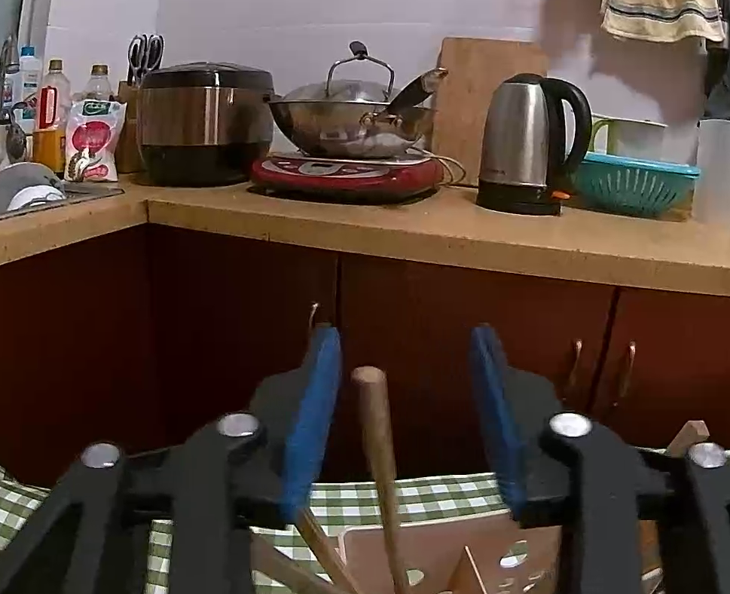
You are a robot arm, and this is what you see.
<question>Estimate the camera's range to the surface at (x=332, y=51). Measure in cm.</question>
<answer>107.2 cm.</answer>
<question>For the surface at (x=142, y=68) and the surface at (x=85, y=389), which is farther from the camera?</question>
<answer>The surface at (x=142, y=68).</answer>
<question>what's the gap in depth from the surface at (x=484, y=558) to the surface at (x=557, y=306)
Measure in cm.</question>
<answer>33.6 cm.</answer>
